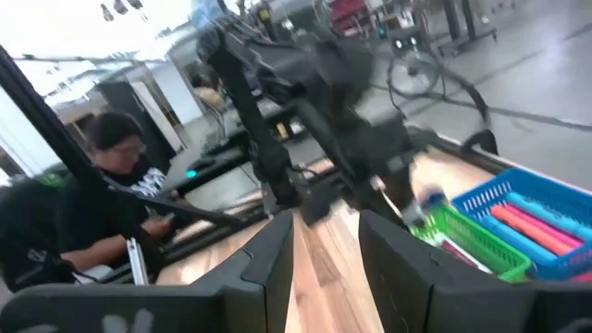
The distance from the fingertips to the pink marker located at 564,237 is thirty-nine centimetres.
